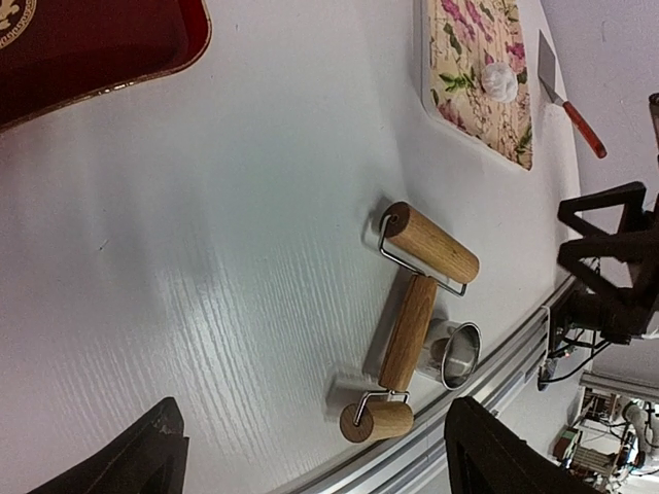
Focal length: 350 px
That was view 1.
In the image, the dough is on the right.
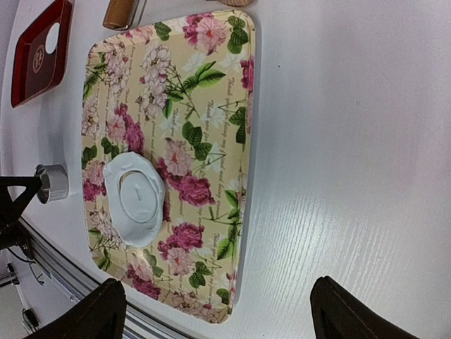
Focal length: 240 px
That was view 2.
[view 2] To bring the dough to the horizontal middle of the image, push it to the right.
